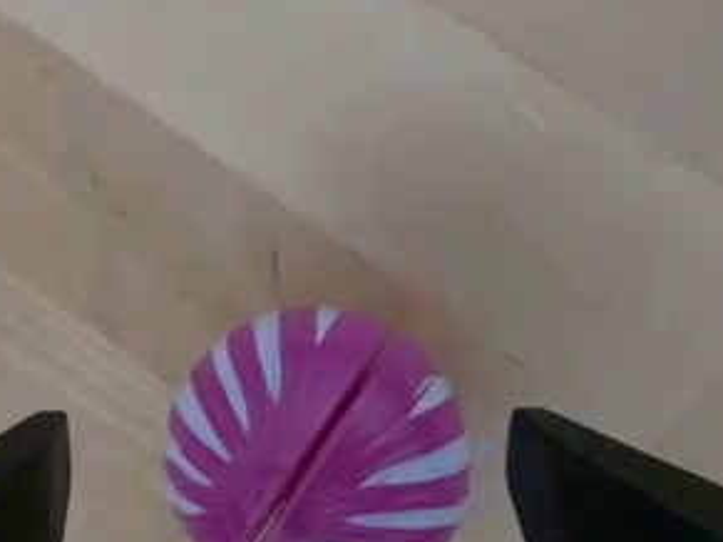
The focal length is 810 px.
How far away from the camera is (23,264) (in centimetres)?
17.6

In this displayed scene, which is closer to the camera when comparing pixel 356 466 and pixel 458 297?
pixel 356 466

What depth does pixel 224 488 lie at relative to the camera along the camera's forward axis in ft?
0.44

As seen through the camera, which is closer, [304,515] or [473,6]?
[304,515]

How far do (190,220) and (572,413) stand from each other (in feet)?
0.28

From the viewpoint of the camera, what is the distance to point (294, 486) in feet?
0.43

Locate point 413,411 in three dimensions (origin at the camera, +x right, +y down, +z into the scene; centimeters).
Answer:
(0.8, 2.3, 13.4)

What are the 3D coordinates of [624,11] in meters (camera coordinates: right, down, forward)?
(0.045, -0.045, 0.154)

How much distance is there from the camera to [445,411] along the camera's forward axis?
0.456 ft

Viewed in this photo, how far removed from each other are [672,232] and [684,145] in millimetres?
15

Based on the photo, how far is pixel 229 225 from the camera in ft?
0.55

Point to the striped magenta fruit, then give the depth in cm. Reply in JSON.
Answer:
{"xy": [319, 458], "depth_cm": 13.1}

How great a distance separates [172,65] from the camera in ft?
0.54

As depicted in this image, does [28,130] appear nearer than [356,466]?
No

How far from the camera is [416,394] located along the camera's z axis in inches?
5.34

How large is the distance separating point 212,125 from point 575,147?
0.07 metres

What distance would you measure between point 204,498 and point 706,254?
9.9 centimetres

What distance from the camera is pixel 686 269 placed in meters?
0.16
